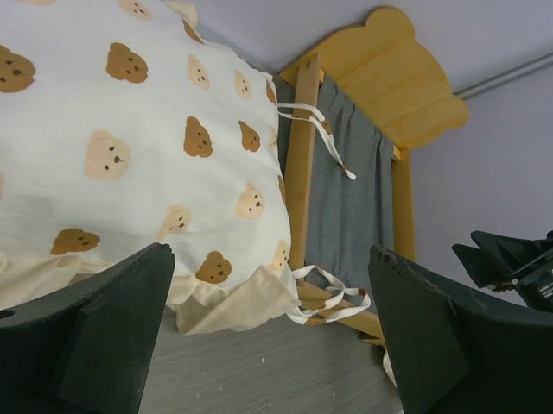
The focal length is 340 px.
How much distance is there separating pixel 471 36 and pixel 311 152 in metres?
0.432

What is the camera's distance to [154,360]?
0.374m

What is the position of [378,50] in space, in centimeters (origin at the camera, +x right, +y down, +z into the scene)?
(19.3, -30.2, 64.1)

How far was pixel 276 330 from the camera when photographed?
0.521 meters

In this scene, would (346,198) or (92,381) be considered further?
(346,198)

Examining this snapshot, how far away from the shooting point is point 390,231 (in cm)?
73.4

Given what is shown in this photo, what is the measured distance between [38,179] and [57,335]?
200mm

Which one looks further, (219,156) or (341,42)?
(341,42)

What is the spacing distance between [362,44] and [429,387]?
2.177ft

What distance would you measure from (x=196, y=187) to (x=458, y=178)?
2.515 feet

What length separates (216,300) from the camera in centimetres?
37.4

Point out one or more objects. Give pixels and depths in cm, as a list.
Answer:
- cushion [130, 130]: 26.5 cm
- rail [302, 155]: 55.5 cm

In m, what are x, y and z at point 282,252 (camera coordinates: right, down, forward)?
(0.006, 0.050, 0.392)

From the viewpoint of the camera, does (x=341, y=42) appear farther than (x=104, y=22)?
Yes

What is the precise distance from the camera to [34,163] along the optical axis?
22.2cm

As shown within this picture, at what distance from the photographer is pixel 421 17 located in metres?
0.606

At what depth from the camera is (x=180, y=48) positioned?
0.338 meters

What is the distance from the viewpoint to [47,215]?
9.50 inches
